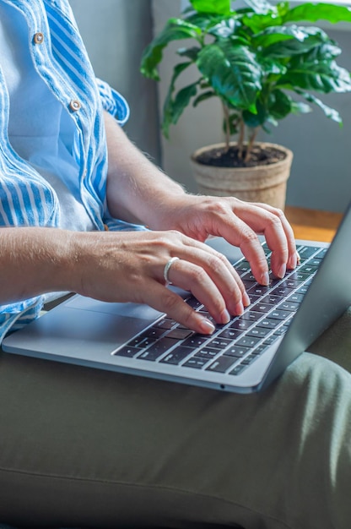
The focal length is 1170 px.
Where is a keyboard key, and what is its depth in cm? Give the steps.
Location: (176, 355)
Edges: (160, 362), (191, 349)
Span in pixels = sqrt((191 - 160)**2 + (362 - 349)**2) = 34 px
Actual span ~ 2.8 cm
Depth = focal length * actual span / span in pixels = 1170 * 2.8 / 34 = 96.4 cm
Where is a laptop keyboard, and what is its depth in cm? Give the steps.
Location: (237, 330)
Edges: (119, 356), (325, 253)
Span in pixels = sqrt((325 - 119)**2 + (356 - 253)**2) = 230 px
Actual span ~ 20.2 cm
Depth = focal length * actual span / span in pixels = 1170 * 20.2 / 230 = 102.8 cm
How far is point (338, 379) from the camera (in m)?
0.977
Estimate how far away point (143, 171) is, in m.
1.321
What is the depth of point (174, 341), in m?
1.020
